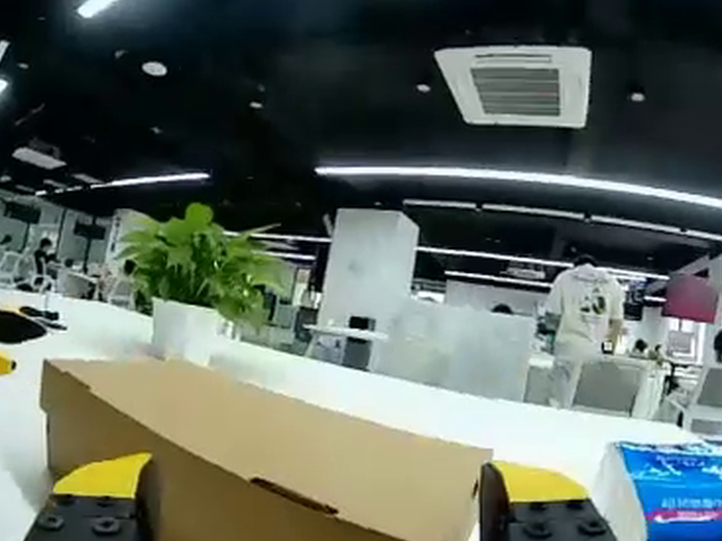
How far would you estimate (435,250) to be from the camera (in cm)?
576.7

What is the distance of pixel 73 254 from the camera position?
15.729ft

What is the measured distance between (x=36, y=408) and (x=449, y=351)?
3.576 ft

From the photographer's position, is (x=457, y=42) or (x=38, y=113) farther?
(x=38, y=113)

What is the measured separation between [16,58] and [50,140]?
1.890 m

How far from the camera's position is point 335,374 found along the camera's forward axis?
3.484ft

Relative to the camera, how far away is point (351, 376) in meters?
1.081

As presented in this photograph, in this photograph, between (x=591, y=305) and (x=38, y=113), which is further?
(x=38, y=113)

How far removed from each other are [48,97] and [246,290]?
168.62 inches

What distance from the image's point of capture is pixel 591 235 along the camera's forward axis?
17.052ft

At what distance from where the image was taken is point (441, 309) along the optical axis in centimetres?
128.6

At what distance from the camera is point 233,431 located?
0.674ft

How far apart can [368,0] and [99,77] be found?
262.5 cm

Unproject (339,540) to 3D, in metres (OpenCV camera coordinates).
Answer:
(-0.005, 0.100, 0.130)

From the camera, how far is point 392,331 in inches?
51.51

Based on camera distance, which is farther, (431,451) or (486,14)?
(486,14)

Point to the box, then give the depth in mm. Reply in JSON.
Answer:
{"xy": [254, 488], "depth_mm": 147}

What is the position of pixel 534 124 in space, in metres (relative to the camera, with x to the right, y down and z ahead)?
(1.330, -1.087, 2.803)
